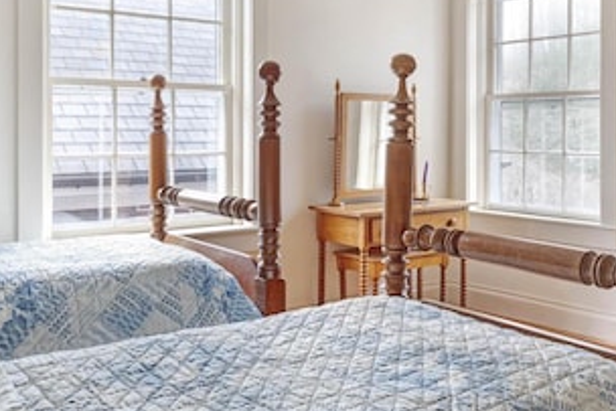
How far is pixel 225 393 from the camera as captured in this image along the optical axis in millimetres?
1380

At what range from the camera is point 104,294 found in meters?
2.70

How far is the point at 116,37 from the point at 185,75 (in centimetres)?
40

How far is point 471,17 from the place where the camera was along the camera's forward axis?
15.3ft

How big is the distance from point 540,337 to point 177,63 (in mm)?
2868

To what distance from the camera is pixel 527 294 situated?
443 centimetres

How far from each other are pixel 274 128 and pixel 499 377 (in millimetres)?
1830

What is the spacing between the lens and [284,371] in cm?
148

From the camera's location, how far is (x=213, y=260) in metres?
3.29

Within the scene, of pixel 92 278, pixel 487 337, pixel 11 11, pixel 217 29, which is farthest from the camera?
pixel 217 29

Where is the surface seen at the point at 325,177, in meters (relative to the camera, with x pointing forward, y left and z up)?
(4.44, -0.11, 0.17)

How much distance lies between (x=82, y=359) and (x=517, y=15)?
3.67 meters

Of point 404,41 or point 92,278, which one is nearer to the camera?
point 92,278

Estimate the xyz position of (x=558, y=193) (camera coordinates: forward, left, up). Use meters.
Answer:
(4.27, -1.50, 0.07)

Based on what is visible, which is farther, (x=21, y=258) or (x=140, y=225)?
(x=140, y=225)

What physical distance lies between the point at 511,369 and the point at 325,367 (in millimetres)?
364

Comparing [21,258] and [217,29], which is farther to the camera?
[217,29]

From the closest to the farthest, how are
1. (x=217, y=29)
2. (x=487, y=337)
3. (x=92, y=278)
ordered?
(x=487, y=337) → (x=92, y=278) → (x=217, y=29)

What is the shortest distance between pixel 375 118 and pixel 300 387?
324cm

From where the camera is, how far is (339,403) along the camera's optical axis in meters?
1.28

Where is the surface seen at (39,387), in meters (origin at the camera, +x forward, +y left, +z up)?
(1.46, 0.48, -0.33)

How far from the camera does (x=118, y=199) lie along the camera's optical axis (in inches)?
153

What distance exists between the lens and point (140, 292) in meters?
2.76
